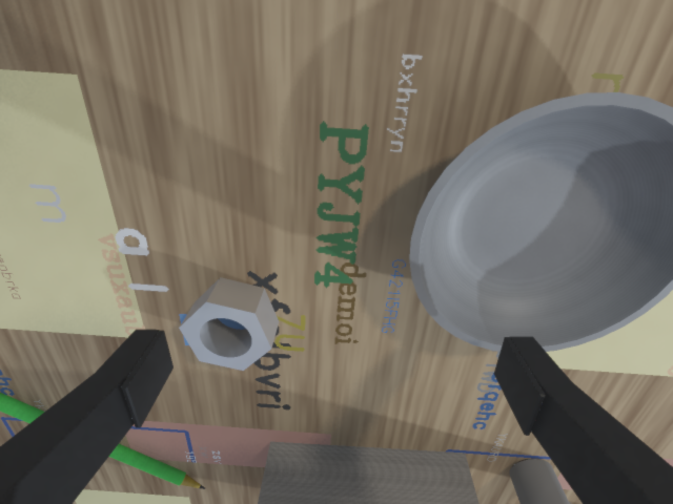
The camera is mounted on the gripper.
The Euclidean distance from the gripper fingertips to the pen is 17cm.
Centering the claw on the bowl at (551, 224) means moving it 8cm right and 3cm up.
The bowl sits 13cm from the camera.
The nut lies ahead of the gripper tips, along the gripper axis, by 3cm.
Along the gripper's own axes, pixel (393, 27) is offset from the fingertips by 2cm right, 9cm up and 3cm forward.
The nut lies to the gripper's left.
